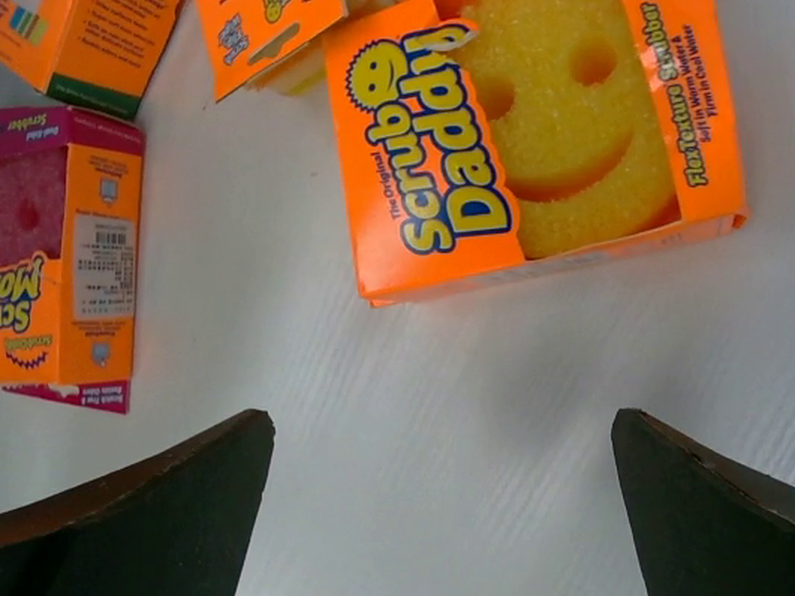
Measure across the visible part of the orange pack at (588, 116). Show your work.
Real size ~ 13.1 cm
Edges: (340, 155), (730, 95)
Size in pixels = sqrt((730 - 340)**2 + (155 - 95)**2) = 395 px
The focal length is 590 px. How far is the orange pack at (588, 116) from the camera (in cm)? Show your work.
Distance = focal length * real size / size in pixels = 590 * 13.1 / 395 = 19.6 cm
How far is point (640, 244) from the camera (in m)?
0.207
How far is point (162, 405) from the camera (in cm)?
30.2
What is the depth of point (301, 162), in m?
0.269
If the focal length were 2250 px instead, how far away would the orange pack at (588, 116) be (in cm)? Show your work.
Distance = focal length * real size / size in pixels = 2250 * 13.1 / 395 = 74.6 cm
